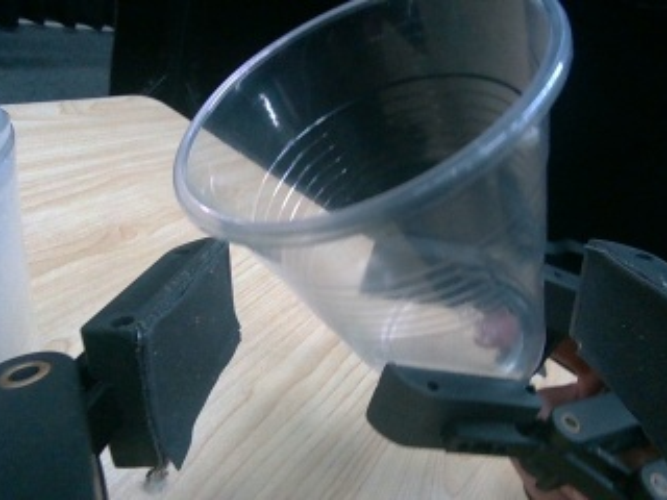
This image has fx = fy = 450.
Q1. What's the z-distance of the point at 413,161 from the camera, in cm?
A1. 9 centimeters

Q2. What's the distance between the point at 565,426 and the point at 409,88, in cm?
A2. 8 centimeters

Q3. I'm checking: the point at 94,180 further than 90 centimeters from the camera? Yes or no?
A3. no

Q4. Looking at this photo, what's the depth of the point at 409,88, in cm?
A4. 9 centimeters

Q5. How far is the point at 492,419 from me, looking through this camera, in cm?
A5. 9 centimeters

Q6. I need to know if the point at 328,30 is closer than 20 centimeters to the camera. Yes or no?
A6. yes

